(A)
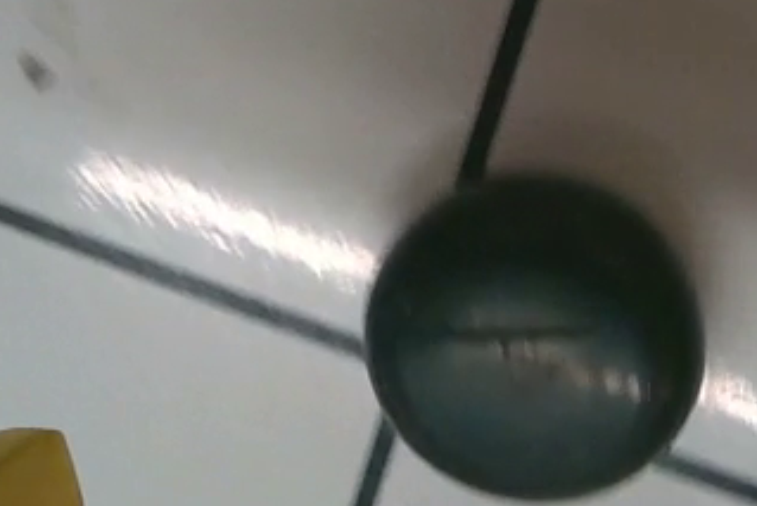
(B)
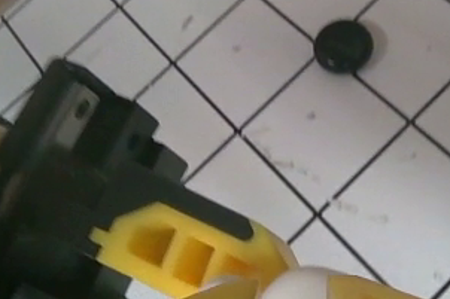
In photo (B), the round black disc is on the right.
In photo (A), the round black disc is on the right.
